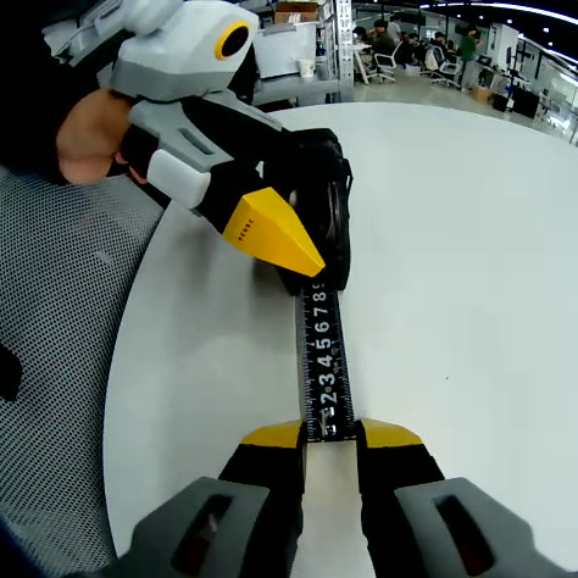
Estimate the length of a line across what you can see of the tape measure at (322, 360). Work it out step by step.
Real size ≈ 2.3 cm
Edge pixels: (300, 364), (345, 358)
Apparent size = √((345 − 300)² + (364 − 358)²) = 45 px
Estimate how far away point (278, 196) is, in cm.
11.4
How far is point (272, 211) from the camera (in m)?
0.107
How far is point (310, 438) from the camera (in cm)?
10.9
